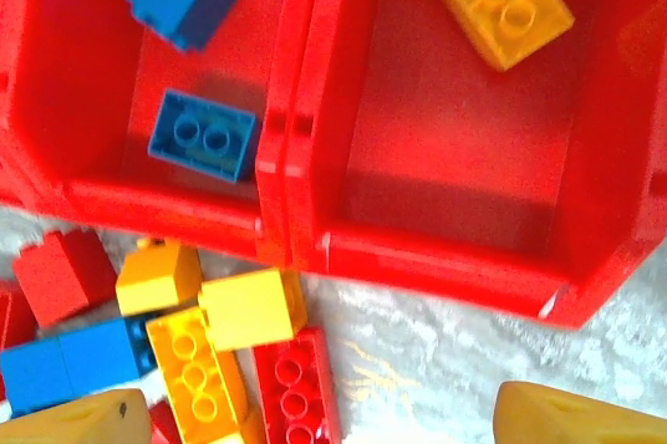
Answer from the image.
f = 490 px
<question>The yellow brick at (203,377) should sit in the middle of the final image. Adding canvas is not allowed, only trimming: which side, right or left?
[1] left
[2] right</question>
<answer>2</answer>
<question>If a tool sits on the left side of the yellow brick at (203,377) in the camera's view and pushes it sideways, will the yellow brick at (203,377) move away from the gripper?
[1] no
[2] yes</question>
<answer>1</answer>
